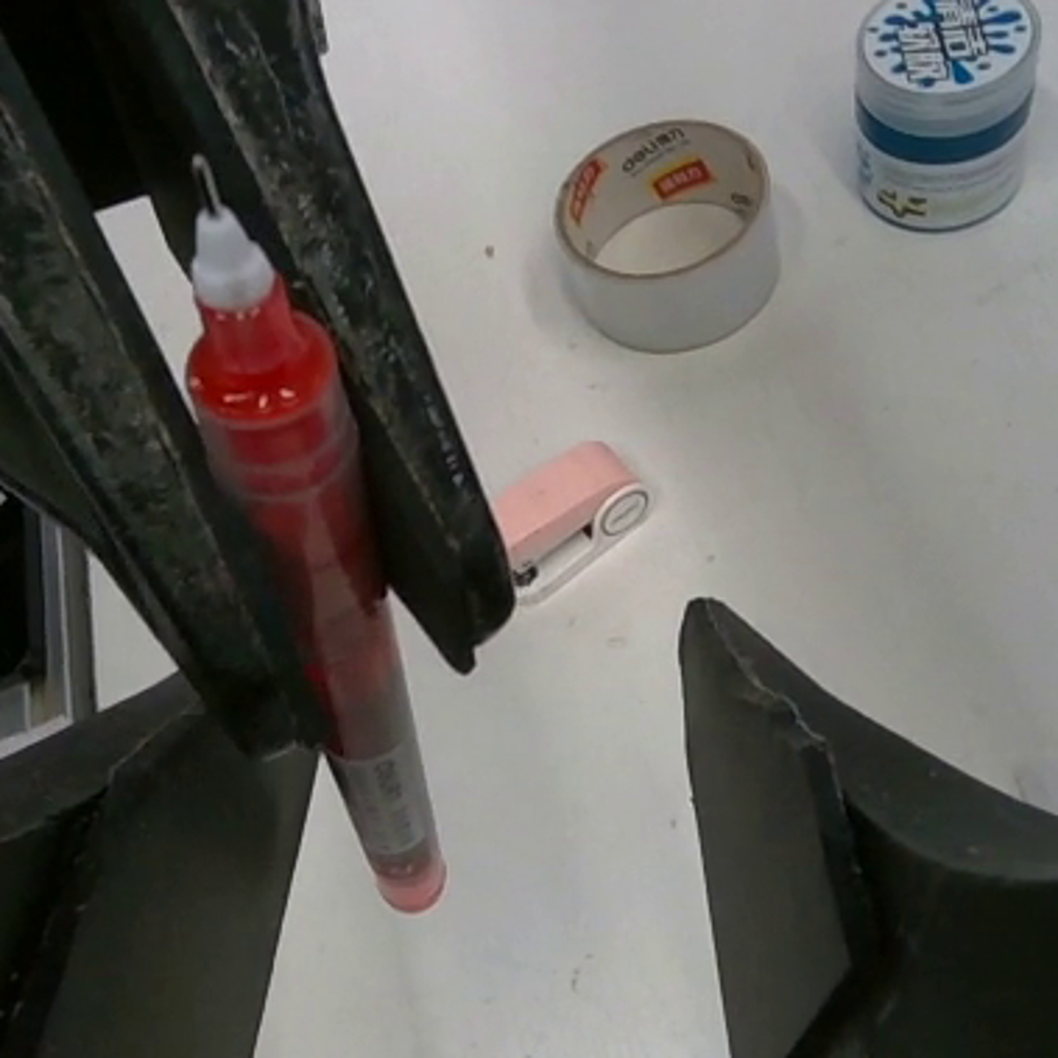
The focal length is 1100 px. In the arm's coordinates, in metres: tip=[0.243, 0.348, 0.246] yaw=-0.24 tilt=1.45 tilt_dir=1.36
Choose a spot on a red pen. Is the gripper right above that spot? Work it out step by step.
Red pen: pixel (266, 395)
Spot straight below the gripper: (504, 623)
Offset right in the picture ≈ 0.009 m (measured parallel to the ground, though from here the point appears left of the landing spot)
Offset up in the picture ≈ -0.025 m (measured parallel to the ground, though from here the point appears above the landing spot)
Picture right, in the arm's axes = (cos(yaw), sin(yaw)) = (cos(-0.24), sin(-0.24)) = (0.971, -0.238)
Picture up, in the arm's axes = (-sin(yaw), cos(yaw)) = (0.238, 0.971)
Move = offset right × picture right + offset up × picture up = 0.009 × (0.971, -0.238) + (-0.025) × (0.238, 0.971) = (0.003, -0.026) m
Goal = tip + move = (0.243, 0.348) + (0.003, -0.026) = (0.246, 0.322) m
Distance to move = √(0.003² + (-0.026)²) = 0.026 m
Lined up (within 0.02 m)? 0.026 ≥ 0.02, so no
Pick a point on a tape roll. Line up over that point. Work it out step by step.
Tape roll: pixel (665, 213)
Spot straight below the gripper: (504, 623)
Offset right in the picture ≈ 0.004 m
Offset up in the picture ≈ 0.296 m
Picture right, in the arm's axes = (cos(yaw), sin(yaw)) = (cos(-0.24), sin(-0.24)) = (0.971, -0.238)
Picture up, in the arm's axes = (-sin(yaw), cos(yaw)) = (0.238, 0.971)
Move = offset right × picture right + offset up × picture up = 0.004 × (0.971, -0.238) + 0.296 × (0.238, 0.971) = (0.074, 0.286) m
Goal = tip + move = (0.243, 0.348) + (0.074, 0.286) = (0.317, 0.634) m
Distance to move = √(0.074² + 0.286²) = 0.295 m
Lined up before the move (within 0.02 m)? 0.295 ≥ 0.02, so no
